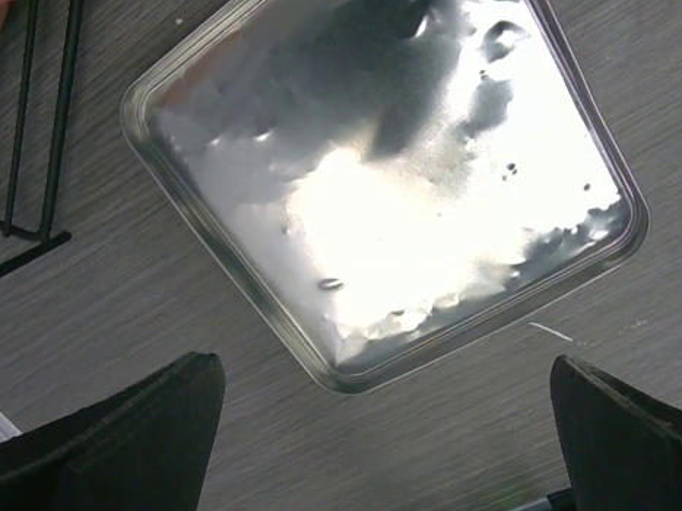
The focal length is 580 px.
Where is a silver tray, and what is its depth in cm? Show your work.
Position in the image: (378, 137)
Edge pixels: (199, 235), (569, 51)
Apparent size = sqrt((569 - 199)**2 + (235 - 51)**2) = 413 px
Real size ~ 19.1 cm
Depth = focal length * real size / apparent size = 580 * 19.1 / 413 = 26.8 cm
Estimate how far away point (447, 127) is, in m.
0.255
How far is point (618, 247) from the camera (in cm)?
27.1
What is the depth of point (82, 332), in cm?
32.0
